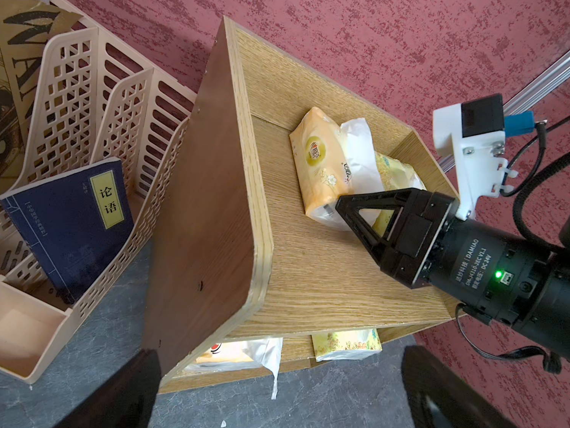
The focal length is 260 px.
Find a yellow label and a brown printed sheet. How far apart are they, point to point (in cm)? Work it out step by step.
Yellow label: pixel (110, 199), depth ≈ 38.6 cm
Brown printed sheet: pixel (26, 27), depth ≈ 30.2 cm
Offset in the image plane ≈ 19.1 cm
Depth offset = 38.6 − 30.2 = 8.4 cm
Straight-line distance = √(offset in the image plane² + depth offset²) = √(19.1² + 8.4²) = 20.9 cm
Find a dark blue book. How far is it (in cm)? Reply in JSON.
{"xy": [70, 233], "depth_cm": 35.4}
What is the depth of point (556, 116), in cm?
62.1
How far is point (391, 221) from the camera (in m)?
0.22
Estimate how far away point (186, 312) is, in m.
0.21
